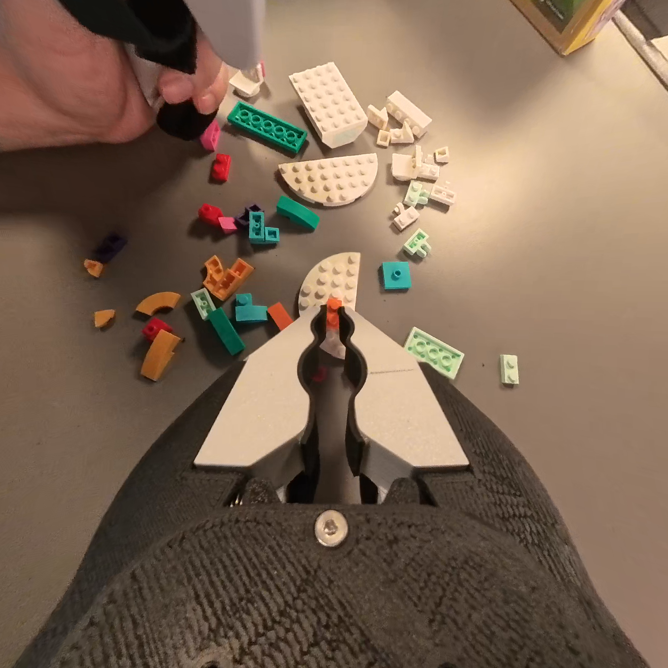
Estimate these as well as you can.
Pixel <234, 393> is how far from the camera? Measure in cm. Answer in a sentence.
The distance between the lens and pixel <234, 393> is 8.4 centimeters.
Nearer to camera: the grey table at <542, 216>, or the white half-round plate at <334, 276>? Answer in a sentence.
Comparing the grey table at <542, 216> and the white half-round plate at <334, 276>, the smaller distance from the camera belongs to the white half-round plate.
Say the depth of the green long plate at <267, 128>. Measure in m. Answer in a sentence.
The z-distance from the camera to the green long plate at <267, 128> is 0.177 meters.
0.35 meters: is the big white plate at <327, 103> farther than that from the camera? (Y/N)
N
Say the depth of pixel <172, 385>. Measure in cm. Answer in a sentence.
From where the picture was taken, pixel <172, 385> is about 14.2 centimeters away.
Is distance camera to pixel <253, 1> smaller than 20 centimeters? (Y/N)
Y
